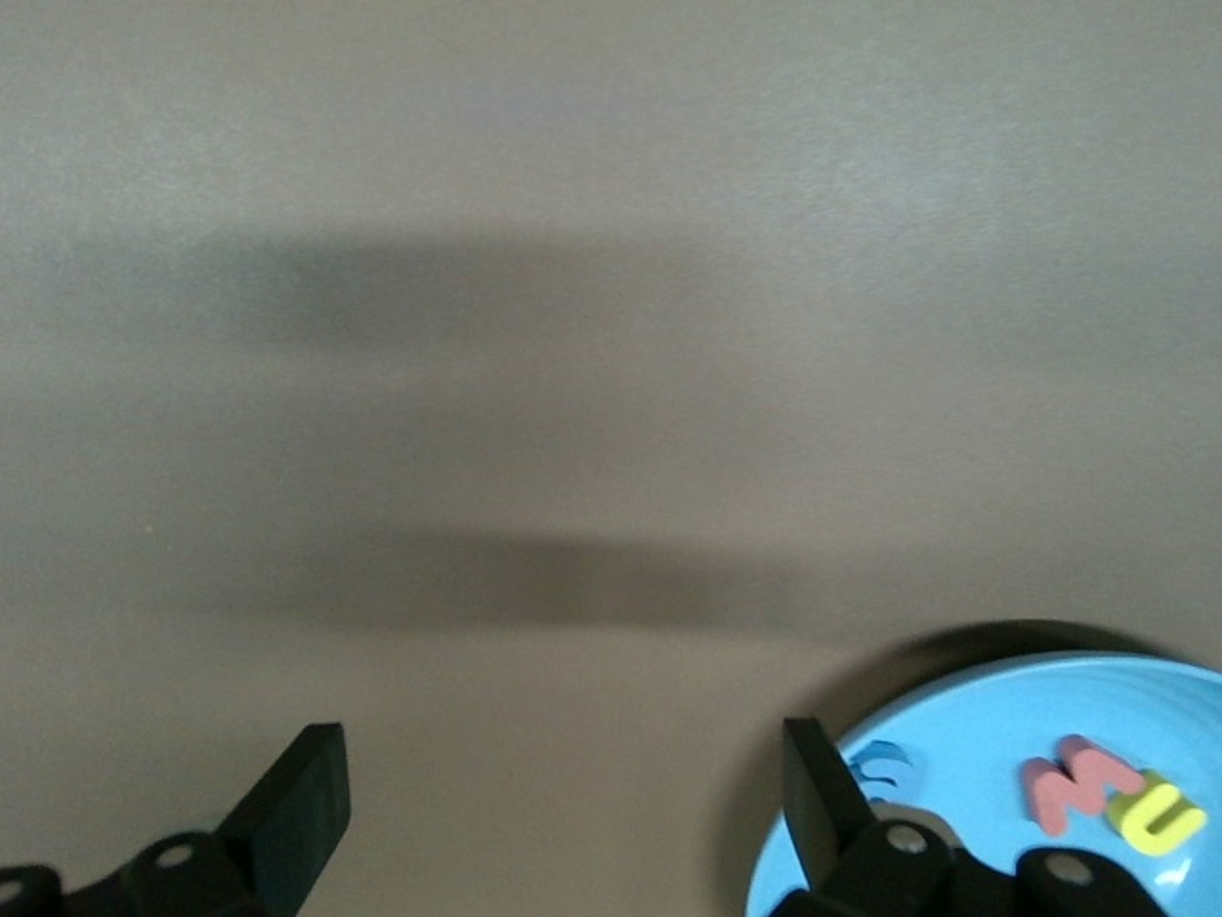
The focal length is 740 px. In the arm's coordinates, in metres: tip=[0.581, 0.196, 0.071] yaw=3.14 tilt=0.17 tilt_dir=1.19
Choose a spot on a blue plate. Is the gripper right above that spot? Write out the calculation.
Blue plate: at (961, 736)
Going straight down, the gripper lands at: (593, 585)
Error right in the picture: about 0.119 m
Error up in the picture: about -0.051 m
Picture right, in the arm's axes = (cos(yaw), sin(yaw)) = (cos(3.14), sin(3.14)) = (-1.000, 0.002)
Picture up, in the arm's axes = (-sin(yaw), cos(yaw)) = (-0.002, -1.000)
Move = error right * picture right + error up * picture up = 0.119 * (-1.000, 0.002) + (-0.051) * (-0.002, -1.000) = (-0.119, 0.051) m
New position = tip + move = (0.581, 0.196) + (-0.119, 0.051) = (0.462, 0.247) m
Distance to move = sqrt((-0.119)^2 + 0.051^2) = 0.129 m
Lined up (within 0.02 m)? 0.129 >= 0.02, so no
